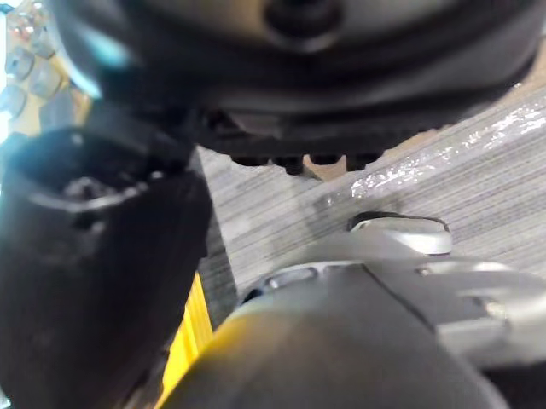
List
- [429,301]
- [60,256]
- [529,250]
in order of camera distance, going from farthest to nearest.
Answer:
1. [529,250]
2. [429,301]
3. [60,256]

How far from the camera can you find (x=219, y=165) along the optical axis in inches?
27.03

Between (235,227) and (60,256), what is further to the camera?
(235,227)

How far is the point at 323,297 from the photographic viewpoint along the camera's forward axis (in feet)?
0.316

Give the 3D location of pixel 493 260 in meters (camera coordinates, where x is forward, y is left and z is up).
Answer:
(0.473, -0.393, -0.093)

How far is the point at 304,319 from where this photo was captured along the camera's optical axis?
85mm

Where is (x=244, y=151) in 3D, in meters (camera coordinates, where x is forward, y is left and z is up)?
(0.072, 0.010, 0.016)

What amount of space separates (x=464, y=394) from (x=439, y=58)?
71 mm

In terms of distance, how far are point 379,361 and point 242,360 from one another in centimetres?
3.7

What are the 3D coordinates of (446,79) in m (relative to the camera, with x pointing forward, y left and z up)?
(0.050, -0.033, 0.025)

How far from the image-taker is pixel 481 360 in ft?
0.221

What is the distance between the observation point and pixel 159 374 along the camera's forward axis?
7.2cm

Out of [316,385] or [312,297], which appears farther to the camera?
[312,297]

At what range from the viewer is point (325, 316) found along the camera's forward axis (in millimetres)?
85

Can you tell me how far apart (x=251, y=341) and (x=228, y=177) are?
0.621 metres

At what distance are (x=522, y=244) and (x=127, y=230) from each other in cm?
62.2

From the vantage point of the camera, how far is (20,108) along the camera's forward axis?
58.8cm

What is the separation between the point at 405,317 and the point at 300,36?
82 millimetres

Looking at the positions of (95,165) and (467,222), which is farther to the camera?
(467,222)

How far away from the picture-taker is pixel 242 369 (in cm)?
7.0

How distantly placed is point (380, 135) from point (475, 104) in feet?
0.078

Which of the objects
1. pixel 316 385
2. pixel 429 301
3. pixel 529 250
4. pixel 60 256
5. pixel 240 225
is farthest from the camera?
pixel 240 225

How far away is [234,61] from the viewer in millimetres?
46
